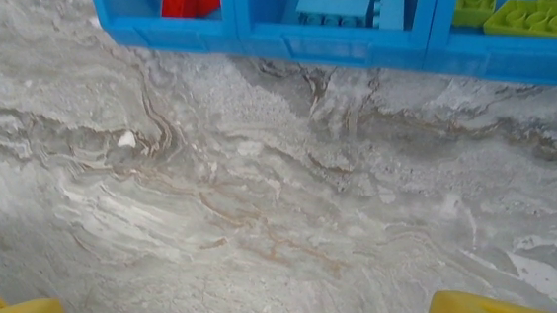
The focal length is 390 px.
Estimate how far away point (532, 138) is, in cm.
29.0
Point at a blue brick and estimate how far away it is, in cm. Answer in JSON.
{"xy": [389, 8], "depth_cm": 32.5}
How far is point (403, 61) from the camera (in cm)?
30.6
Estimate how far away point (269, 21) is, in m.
0.36
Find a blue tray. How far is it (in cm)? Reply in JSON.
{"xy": [463, 50], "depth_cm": 27.4}
